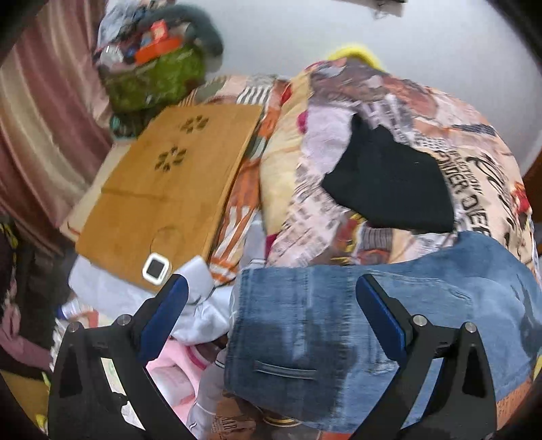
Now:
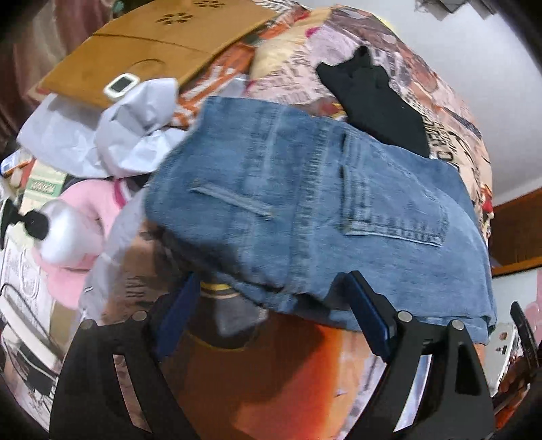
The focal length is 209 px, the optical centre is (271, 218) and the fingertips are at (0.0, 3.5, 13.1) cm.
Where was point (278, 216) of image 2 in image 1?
[320, 376]
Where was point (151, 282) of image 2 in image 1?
[240, 418]
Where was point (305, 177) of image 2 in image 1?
[339, 336]
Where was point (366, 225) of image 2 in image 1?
[390, 365]
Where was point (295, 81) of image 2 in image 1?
[307, 225]
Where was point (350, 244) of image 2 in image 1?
[377, 380]
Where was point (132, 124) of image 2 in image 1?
[184, 310]
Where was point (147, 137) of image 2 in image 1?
[199, 309]
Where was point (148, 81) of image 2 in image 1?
[180, 268]
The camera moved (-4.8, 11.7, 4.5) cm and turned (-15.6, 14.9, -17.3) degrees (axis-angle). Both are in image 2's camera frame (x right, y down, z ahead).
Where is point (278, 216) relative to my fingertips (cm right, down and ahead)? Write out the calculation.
Same point in image 1: (320, 376)
Lens distortion: too large to triangulate
Estimated depth ~ 13.9 cm
Right of the camera = (x - centre x) * depth / focal length = (278 - 271) * 13.9 / 209 = 0.5 cm
Down from the camera = (y - centre y) * depth / focal length = (216 - 218) * 13.9 / 209 = -0.1 cm
Offset = (right, down, depth) - fingertips = (0.5, -0.1, 13.9) - (0.0, 3.5, 13.1) = (0.5, -3.6, 0.8) cm
Between the fingers? no
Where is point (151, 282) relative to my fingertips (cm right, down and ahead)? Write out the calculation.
Same point in image 1: (240, 418)
Lens distortion: too large to triangulate
Estimated depth ~ 15.4 cm
Right of the camera ~ -10.5 cm
Down from the camera ~ 5.6 cm
Offset = (right, down, depth) - fingertips = (-10.5, 5.6, 15.4) - (0.0, 3.5, 13.1) = (-10.5, 2.1, 2.3) cm
Between the fingers? no
